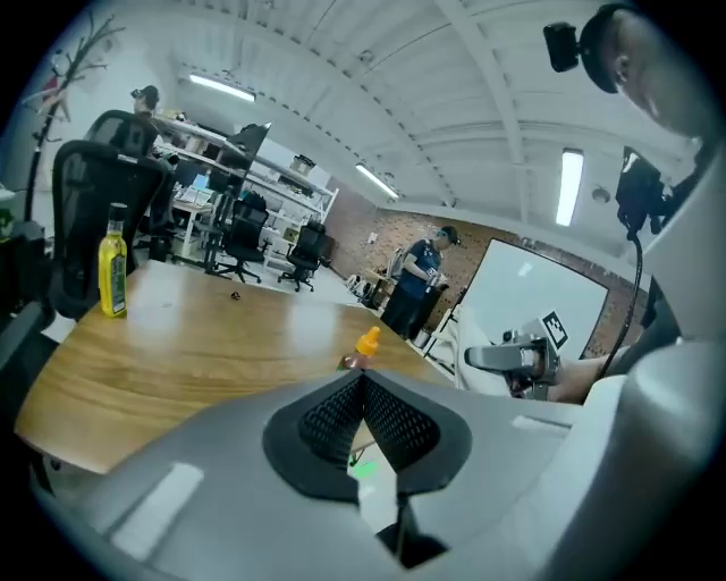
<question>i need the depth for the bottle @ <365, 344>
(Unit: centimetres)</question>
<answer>26.4 cm or so.</answer>
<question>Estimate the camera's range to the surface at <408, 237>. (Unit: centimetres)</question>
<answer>The surface at <408, 237> sits about 381.9 cm away.</answer>
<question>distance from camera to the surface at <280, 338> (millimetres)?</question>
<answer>The depth is 394 mm.</answer>
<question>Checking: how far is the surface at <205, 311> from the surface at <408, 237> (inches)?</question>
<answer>Just about 156.1 in.</answer>
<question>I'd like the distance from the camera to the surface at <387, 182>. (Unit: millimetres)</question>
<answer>Around 3792 mm.</answer>
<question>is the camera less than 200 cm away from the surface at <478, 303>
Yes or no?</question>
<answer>Yes</answer>
